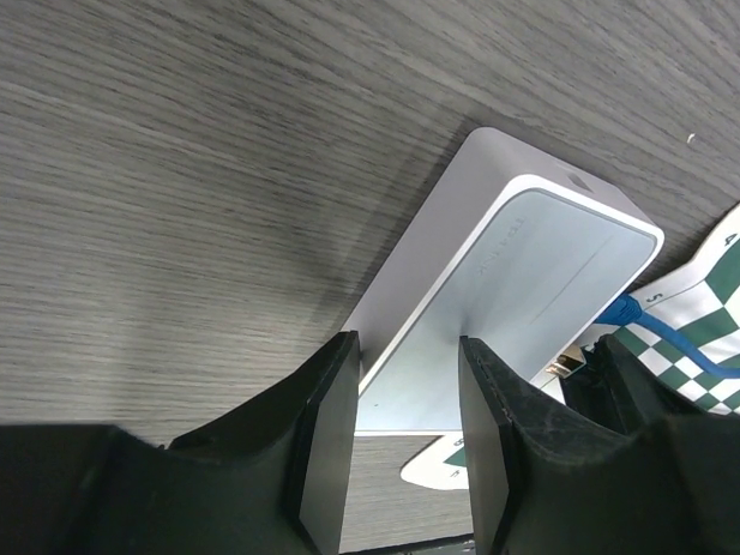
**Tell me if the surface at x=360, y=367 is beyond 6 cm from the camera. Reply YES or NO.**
YES.

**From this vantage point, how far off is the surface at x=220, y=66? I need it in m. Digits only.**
0.102

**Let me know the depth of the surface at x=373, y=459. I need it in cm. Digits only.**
23.8

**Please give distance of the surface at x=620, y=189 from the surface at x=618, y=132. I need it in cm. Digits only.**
2.3

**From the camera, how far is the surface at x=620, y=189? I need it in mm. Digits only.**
157

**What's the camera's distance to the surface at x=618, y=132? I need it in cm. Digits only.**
14.1

